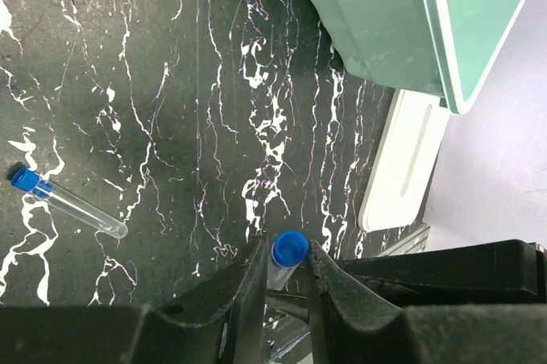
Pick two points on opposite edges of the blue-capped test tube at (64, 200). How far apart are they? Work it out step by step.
True size ≈ 8.5 cm
Edges: (14, 174), (126, 232)
Size in the image = √((126 - 14)² + (232 - 174)²) = 126 px
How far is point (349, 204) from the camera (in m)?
0.535
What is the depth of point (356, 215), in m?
0.564
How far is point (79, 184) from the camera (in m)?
0.244
